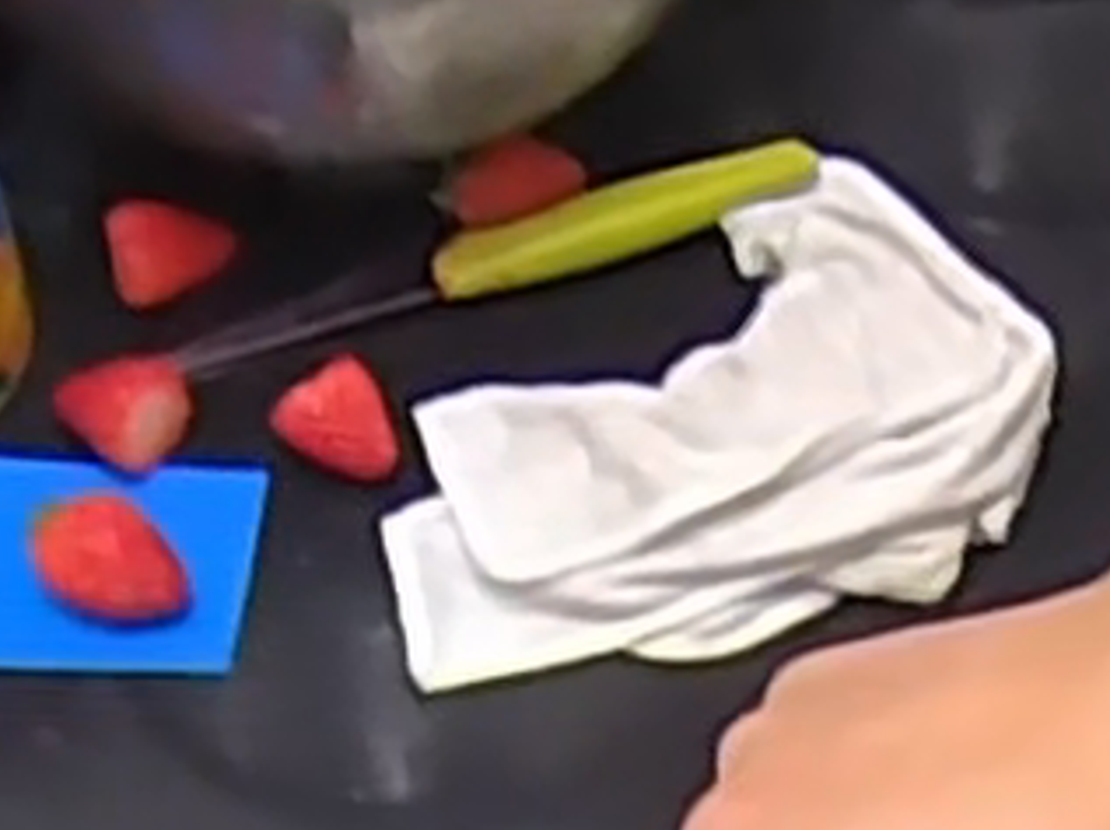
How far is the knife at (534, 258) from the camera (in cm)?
65.4
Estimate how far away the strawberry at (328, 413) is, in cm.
60.8
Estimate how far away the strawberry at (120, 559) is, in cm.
58.6
